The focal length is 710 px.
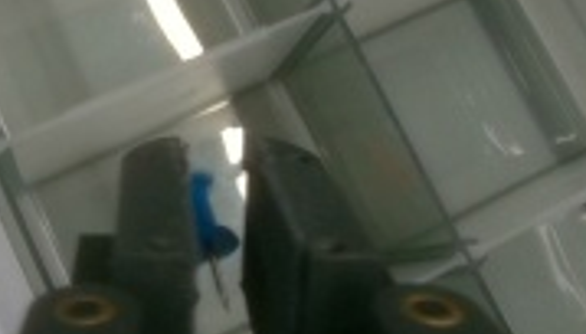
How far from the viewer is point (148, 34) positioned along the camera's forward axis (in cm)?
15.7

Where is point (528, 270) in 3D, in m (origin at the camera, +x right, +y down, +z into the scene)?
(0.052, 0.023, 0.175)

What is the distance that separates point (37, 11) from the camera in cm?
15.0

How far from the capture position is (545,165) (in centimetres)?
18.0

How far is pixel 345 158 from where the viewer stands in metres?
0.152

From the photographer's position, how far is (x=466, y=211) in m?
0.172

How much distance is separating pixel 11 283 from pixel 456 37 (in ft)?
0.384

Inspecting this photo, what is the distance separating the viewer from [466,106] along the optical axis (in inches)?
6.98

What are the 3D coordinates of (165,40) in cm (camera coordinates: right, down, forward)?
(-2.9, -2.8, 15.8)

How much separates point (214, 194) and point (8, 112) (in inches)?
1.89

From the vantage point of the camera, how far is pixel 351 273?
0.244ft

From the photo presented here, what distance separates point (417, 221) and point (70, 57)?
0.262ft

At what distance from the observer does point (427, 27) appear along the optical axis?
0.178 m

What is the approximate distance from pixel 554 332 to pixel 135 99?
0.369 ft

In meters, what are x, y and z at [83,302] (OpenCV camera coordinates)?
(-0.020, 0.013, 0.065)

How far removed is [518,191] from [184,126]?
76 millimetres

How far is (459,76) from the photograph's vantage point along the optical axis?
0.178m
